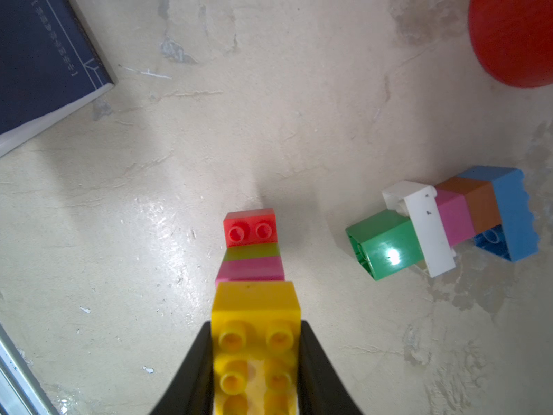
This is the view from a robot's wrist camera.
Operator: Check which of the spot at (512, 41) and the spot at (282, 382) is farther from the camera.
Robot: spot at (512, 41)
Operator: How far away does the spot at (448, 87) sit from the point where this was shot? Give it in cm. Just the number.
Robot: 19.4
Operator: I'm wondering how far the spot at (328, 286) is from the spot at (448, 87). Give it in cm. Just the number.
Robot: 18.0
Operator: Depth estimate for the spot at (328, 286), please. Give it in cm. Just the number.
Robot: 22.0
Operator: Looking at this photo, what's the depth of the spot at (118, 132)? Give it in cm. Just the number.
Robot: 17.6
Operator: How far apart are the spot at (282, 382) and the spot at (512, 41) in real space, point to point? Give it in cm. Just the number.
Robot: 23.8
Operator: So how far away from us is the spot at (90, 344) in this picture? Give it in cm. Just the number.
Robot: 21.2
